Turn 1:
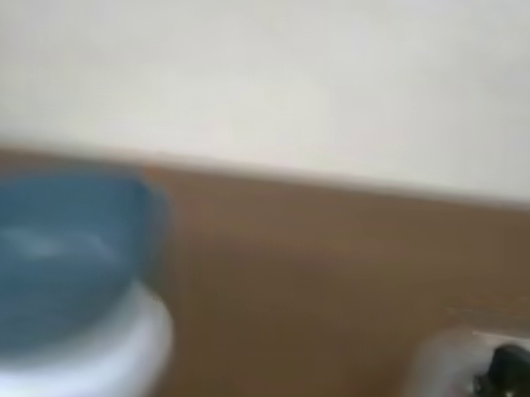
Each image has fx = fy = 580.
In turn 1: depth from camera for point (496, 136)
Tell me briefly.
Somewhere near 23.2 inches.
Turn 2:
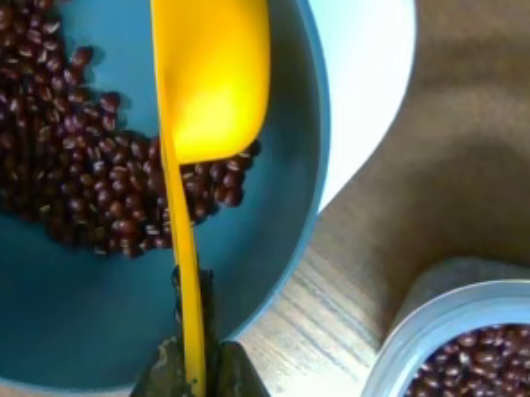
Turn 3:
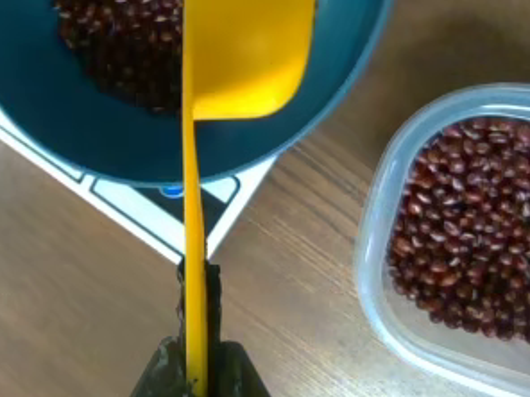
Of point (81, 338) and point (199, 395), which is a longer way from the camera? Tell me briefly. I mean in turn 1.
Point (199, 395) is further away.
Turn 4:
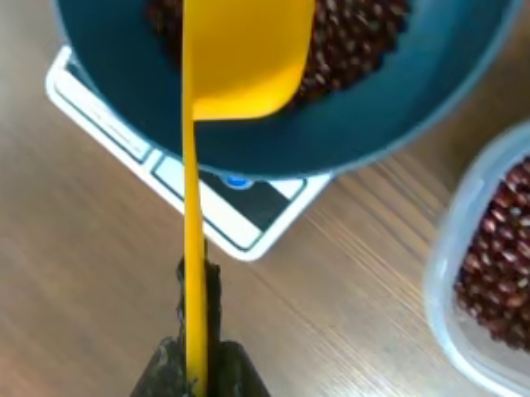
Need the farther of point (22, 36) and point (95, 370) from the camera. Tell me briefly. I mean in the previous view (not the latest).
Point (95, 370) is farther.
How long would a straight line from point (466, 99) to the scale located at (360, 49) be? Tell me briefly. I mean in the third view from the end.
Straight line: 2.3 inches.
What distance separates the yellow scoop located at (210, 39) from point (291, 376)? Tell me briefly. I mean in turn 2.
I get 7.7 inches.
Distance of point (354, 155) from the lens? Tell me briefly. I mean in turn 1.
That's 25.0 inches.
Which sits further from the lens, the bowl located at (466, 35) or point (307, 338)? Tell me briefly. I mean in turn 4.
Point (307, 338), I'd say.
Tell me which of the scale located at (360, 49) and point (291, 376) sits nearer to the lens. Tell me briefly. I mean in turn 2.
That's the scale located at (360, 49).
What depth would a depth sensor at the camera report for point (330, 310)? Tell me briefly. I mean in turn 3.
Depth: 12.6 inches.
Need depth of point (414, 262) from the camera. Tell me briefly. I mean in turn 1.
Close to 20.5 inches.
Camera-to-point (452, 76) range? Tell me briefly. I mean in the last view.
8.1 inches.
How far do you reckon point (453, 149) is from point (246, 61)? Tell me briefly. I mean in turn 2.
Looks like 5.2 inches.
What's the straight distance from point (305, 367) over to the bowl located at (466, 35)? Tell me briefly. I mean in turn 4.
Straight line: 8.0 inches.
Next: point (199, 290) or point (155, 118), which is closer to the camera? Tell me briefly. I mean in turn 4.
Point (199, 290).
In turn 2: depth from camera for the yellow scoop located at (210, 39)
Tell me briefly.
5.4 inches from the camera.
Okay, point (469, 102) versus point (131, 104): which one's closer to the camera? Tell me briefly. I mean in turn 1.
Point (469, 102) is nearer the lens.
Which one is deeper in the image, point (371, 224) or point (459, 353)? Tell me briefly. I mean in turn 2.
Point (371, 224) is the more distant one.
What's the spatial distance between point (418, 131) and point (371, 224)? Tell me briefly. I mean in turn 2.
It's about 1.8 inches.
